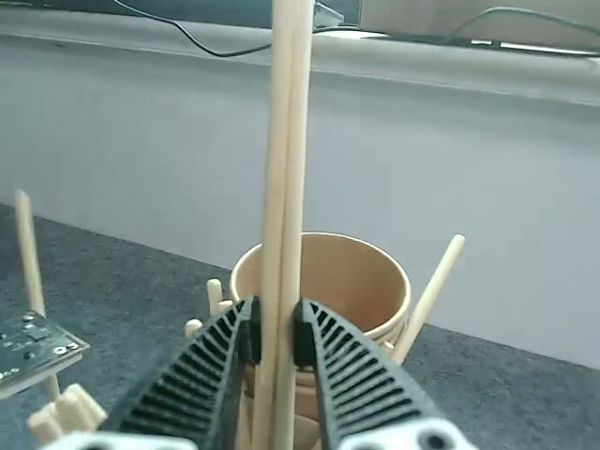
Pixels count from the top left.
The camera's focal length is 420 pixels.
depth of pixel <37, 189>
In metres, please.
1.250 m

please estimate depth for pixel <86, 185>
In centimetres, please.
116.4 cm

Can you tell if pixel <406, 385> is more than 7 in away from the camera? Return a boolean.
false

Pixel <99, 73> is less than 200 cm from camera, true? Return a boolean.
true

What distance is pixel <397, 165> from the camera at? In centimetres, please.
82.0 cm

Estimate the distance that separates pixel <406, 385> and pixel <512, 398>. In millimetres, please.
796 mm

